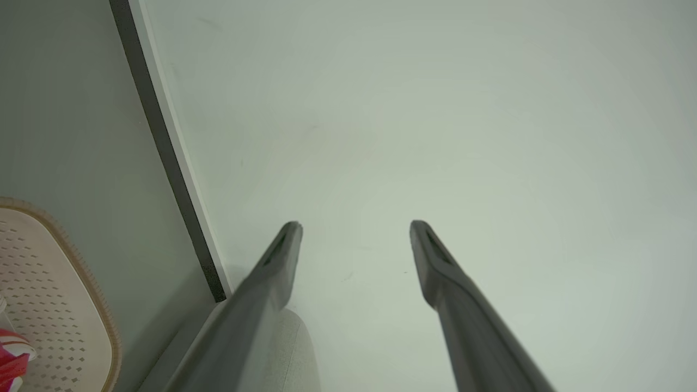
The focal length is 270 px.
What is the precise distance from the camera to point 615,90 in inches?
19.42

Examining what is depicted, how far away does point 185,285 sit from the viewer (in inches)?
28.45

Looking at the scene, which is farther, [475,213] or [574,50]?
[475,213]

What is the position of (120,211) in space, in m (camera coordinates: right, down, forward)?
(-0.465, 0.007, 0.526)

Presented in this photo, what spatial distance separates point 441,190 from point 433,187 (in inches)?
0.90

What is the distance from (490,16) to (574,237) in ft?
1.84

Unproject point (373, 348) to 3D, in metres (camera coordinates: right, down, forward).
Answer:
(0.091, 0.498, 0.930)

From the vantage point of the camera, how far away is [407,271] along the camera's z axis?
756 millimetres

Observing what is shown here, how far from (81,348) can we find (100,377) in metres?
0.05

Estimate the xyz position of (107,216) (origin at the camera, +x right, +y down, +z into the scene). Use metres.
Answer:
(-0.466, 0.017, 0.498)

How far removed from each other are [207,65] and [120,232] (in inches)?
15.19

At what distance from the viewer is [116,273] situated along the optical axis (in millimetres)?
515

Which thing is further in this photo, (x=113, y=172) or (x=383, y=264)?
(x=383, y=264)

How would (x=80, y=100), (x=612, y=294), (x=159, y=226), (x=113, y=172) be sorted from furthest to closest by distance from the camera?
(x=612, y=294)
(x=159, y=226)
(x=113, y=172)
(x=80, y=100)

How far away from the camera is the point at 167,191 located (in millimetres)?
653

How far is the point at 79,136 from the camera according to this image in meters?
0.44

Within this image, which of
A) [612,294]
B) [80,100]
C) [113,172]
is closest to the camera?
[80,100]

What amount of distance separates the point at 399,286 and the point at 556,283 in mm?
441

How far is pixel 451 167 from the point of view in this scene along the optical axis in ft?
1.98

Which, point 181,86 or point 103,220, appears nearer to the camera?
point 103,220

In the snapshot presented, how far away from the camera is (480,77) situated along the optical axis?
20.16 inches

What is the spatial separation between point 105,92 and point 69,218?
247 millimetres

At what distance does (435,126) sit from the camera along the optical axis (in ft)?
1.84
